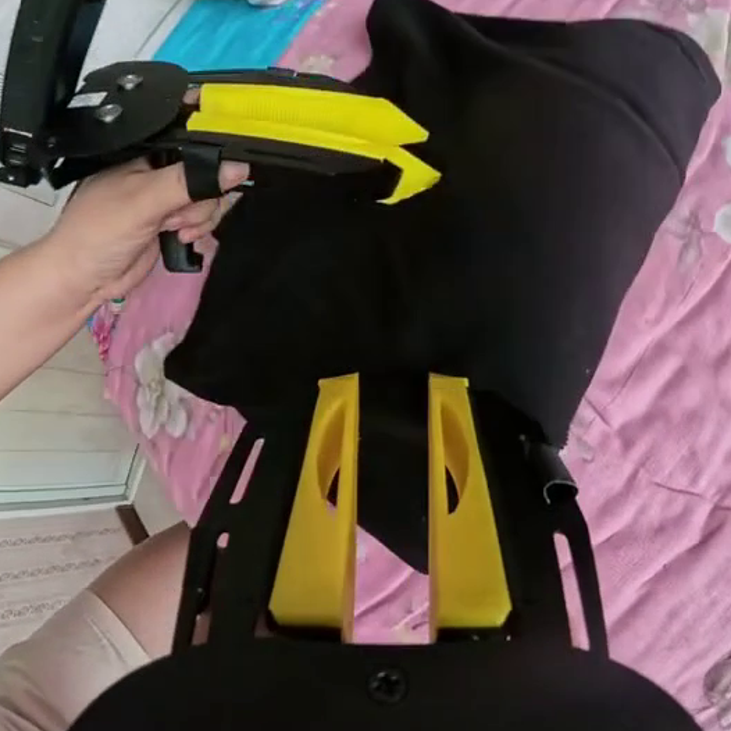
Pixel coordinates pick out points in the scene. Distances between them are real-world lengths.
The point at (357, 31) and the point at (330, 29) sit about 5.0 centimetres from each other.
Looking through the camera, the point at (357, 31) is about 31.1 centimetres away.
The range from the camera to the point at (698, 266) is 16.1 centimetres.
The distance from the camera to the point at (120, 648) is 26.1 centimetres.
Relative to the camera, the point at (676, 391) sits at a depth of 16.2 centimetres.
